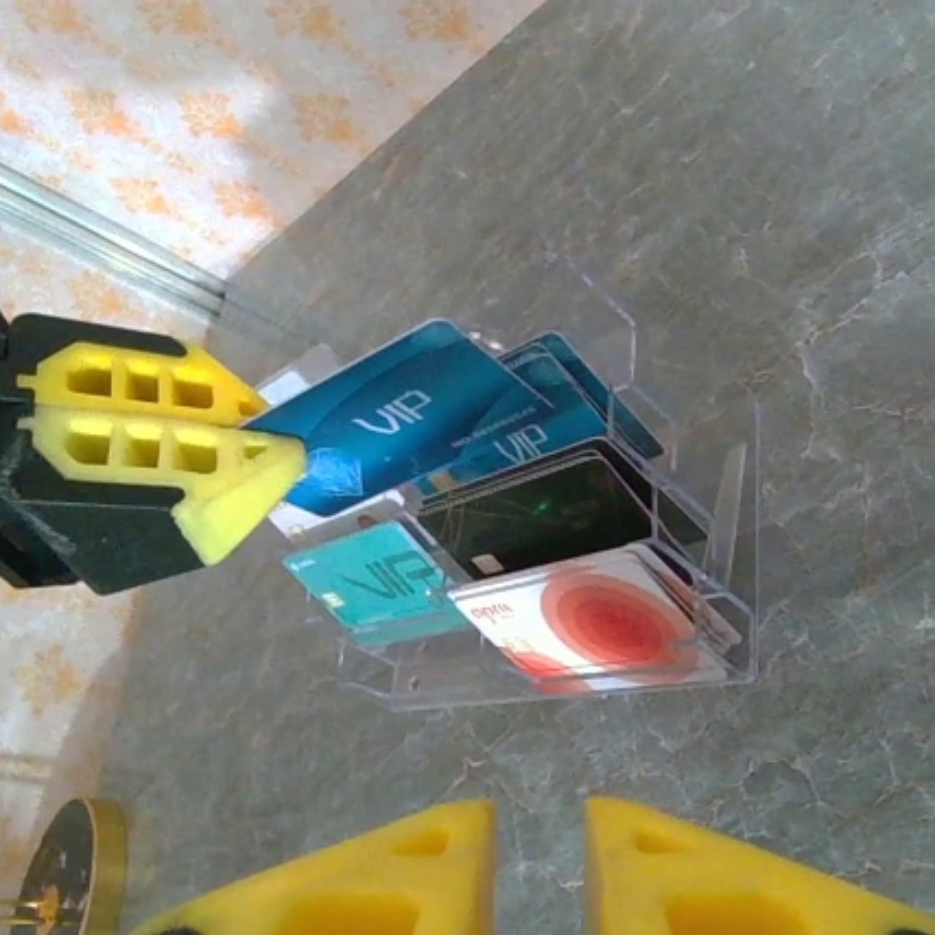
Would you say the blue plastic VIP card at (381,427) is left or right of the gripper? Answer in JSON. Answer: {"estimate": "left"}
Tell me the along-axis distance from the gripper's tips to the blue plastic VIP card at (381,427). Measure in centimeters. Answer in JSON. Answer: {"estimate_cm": 14.7}
